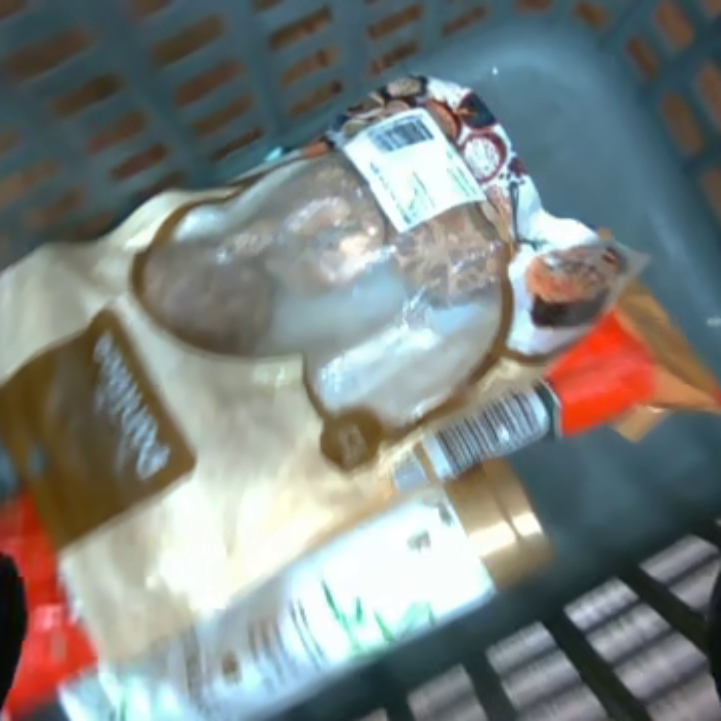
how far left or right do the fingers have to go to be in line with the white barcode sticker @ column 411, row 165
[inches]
In the left-right direction, the white barcode sticker @ column 411, row 165 is displaced from the claw by 0.8 inches right.
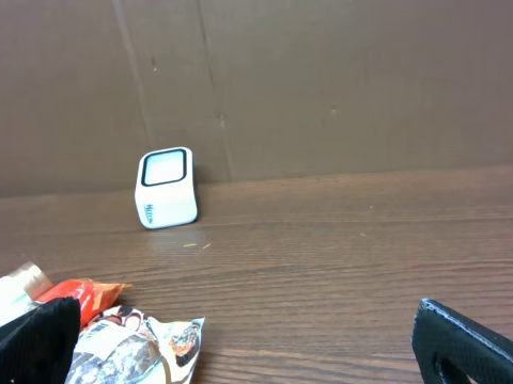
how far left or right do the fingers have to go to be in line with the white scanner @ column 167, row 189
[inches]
In the left-right direction, the white scanner @ column 167, row 189 is displaced from the claw by 4.6 inches left.
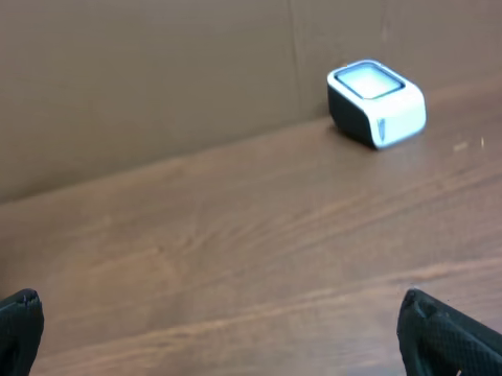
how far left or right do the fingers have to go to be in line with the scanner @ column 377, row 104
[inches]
In the left-right direction, the scanner @ column 377, row 104 is displaced from the claw by 8.4 inches right.
